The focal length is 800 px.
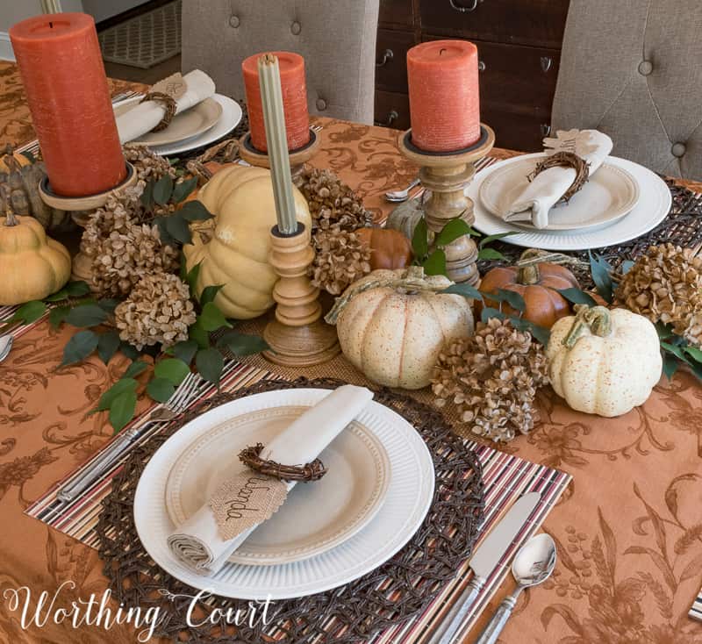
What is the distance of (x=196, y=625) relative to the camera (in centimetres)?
60

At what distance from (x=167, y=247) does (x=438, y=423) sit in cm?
38

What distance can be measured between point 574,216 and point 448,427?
434 millimetres

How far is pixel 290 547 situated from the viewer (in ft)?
2.07

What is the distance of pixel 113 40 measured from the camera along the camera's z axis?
4.49m

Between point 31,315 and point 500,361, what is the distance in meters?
0.58

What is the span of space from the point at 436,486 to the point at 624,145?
3.31 ft

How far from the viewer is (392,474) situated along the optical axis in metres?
0.69

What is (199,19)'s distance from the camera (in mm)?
1805

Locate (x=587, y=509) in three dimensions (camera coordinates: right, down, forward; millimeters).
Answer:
(202, 160, 682)

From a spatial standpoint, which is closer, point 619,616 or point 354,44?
point 619,616

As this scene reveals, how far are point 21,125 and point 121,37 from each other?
10.9ft

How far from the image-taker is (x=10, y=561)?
2.27 ft

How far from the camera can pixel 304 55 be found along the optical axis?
172 cm

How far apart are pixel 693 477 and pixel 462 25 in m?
2.17

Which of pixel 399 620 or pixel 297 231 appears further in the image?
pixel 297 231

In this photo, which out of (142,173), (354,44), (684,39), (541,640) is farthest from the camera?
(354,44)

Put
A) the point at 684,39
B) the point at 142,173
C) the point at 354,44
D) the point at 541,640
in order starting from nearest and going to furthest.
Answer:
the point at 541,640
the point at 142,173
the point at 684,39
the point at 354,44

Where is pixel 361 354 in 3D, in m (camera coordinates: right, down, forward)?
(0.01, 0.03, 0.81)

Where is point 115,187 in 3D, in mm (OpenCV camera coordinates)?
(-289, -165, 981)

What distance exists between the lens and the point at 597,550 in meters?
0.65

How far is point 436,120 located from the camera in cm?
81

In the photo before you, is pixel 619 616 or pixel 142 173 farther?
pixel 142 173
